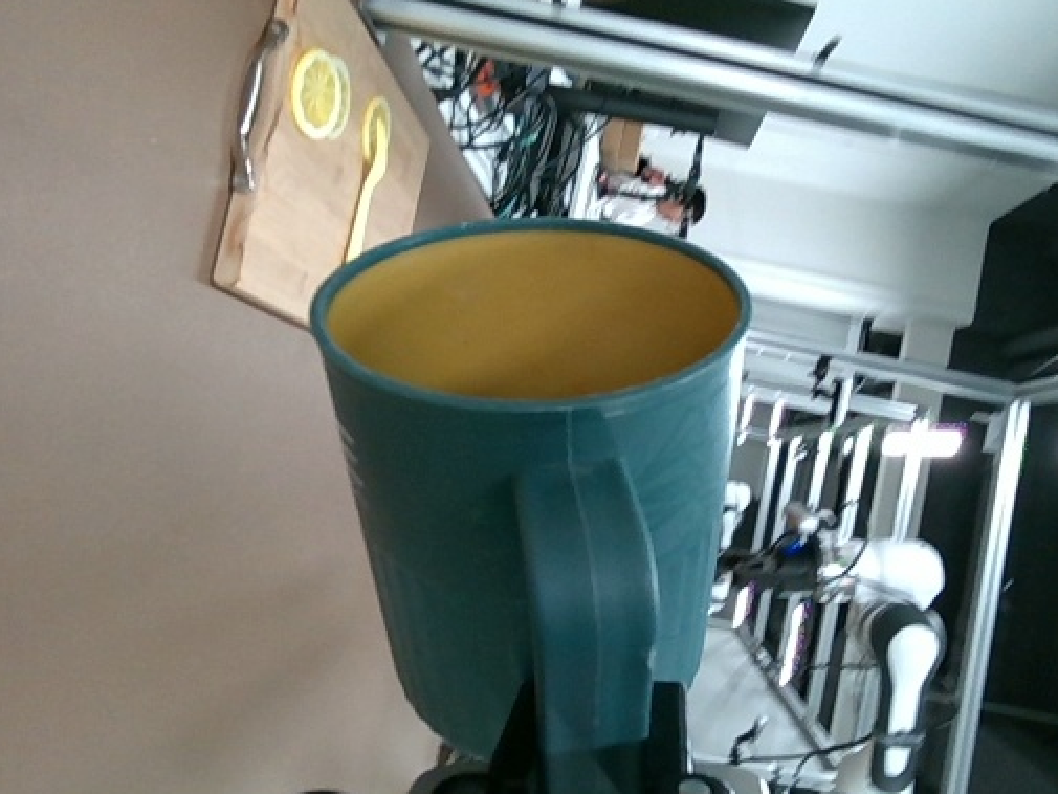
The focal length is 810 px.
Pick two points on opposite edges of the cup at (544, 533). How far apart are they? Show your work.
Actual span ≈ 6.4 cm
Edge pixels: (357, 507), (716, 557)
Apparent span = √((716 − 357)² + (557 − 507)²) = 362 px
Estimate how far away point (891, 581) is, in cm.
105.9
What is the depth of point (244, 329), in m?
0.57
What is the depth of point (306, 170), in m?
0.58
